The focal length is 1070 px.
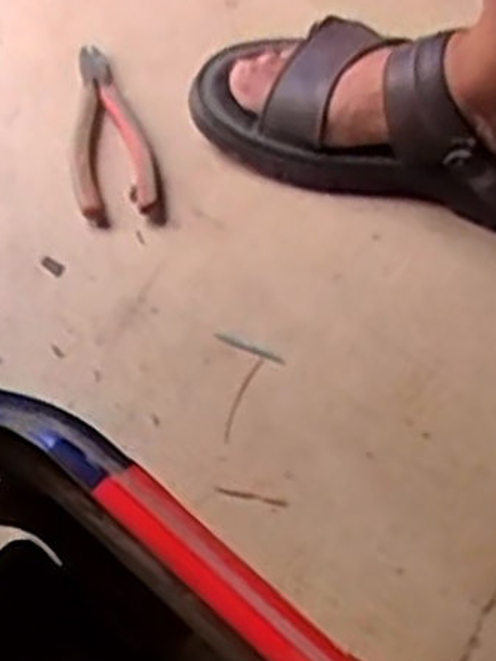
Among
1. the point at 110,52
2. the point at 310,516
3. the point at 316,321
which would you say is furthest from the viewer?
the point at 110,52

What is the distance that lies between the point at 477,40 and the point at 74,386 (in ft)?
1.046

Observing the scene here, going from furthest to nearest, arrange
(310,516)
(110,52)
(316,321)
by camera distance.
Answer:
1. (110,52)
2. (316,321)
3. (310,516)

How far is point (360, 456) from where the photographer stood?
653 mm

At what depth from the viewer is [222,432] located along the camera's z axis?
2.136ft

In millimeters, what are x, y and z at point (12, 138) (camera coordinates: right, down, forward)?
(-165, -135, 743)

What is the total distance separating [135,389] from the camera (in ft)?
2.155

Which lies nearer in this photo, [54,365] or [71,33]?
[54,365]

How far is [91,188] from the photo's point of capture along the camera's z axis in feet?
2.323

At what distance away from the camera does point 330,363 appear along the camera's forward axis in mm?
685

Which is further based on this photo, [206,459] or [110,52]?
[110,52]

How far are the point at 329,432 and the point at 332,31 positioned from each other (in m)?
0.279

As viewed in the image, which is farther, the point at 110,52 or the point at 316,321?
the point at 110,52

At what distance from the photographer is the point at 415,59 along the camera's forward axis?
69.1 cm

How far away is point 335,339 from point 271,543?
14.4cm

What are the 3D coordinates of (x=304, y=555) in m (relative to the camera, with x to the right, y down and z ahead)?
(0.032, 0.129, 0.617)

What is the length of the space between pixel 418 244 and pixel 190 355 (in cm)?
17.9

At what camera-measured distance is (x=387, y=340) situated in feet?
2.283

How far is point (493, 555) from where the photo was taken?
0.634m

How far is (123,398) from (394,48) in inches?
11.24

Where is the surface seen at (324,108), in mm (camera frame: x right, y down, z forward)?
(50, -145, 712)

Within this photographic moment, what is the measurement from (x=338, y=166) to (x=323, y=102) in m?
0.045

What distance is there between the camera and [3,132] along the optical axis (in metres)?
0.746
